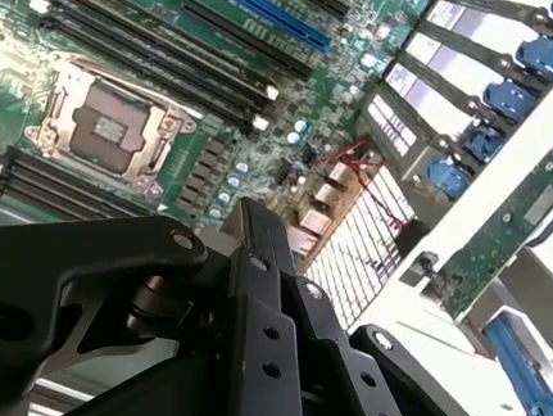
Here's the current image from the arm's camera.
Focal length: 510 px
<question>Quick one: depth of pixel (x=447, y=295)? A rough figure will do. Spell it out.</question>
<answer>Thirty-seven centimetres</answer>
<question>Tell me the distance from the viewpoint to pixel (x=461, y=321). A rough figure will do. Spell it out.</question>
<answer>Thirty-six centimetres</answer>
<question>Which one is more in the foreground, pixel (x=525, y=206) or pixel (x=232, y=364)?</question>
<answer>Pixel (x=232, y=364)</answer>
